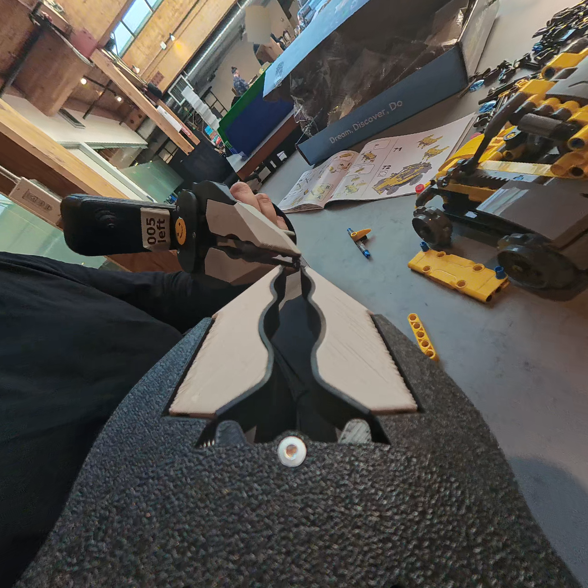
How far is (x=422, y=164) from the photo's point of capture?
306 millimetres

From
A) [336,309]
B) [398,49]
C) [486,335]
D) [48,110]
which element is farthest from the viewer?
[48,110]

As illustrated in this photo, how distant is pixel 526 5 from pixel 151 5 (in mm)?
7426

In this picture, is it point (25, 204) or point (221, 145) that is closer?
point (25, 204)

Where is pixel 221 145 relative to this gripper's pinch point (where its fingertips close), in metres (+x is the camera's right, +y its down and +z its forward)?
(-1.303, -2.657, 4.270)

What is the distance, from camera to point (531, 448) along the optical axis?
0.392 ft

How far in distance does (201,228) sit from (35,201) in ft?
2.761

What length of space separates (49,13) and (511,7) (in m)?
5.315

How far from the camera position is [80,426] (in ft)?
0.711

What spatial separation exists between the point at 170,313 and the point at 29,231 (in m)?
4.066

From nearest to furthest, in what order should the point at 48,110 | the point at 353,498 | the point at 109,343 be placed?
1. the point at 353,498
2. the point at 109,343
3. the point at 48,110

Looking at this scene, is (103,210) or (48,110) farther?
(48,110)

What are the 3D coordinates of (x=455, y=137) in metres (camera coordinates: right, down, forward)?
(0.193, -0.188, 0.296)

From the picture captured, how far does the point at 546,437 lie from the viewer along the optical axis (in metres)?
0.118

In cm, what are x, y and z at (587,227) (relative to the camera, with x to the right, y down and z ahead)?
(13.4, -3.0, 11.2)

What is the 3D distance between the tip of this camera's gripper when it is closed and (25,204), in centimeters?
97.0

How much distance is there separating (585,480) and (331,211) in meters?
0.367

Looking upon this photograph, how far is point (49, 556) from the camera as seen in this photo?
0.041 m

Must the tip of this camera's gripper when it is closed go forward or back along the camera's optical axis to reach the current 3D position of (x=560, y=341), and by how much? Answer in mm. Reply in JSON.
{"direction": "back", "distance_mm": 18}

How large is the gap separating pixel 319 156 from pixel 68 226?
0.500 metres

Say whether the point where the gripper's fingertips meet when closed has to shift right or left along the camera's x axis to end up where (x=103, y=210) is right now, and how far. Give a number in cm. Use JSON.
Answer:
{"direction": "left", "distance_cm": 14.5}

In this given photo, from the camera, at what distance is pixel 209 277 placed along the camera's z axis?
8.57 inches

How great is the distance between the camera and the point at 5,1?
111.76 inches

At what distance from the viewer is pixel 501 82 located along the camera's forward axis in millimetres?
299

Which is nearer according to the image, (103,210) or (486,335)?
(486,335)

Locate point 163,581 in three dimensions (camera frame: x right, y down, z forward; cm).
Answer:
(-1.9, 4.3, 3.7)

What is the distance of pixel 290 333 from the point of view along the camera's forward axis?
458mm
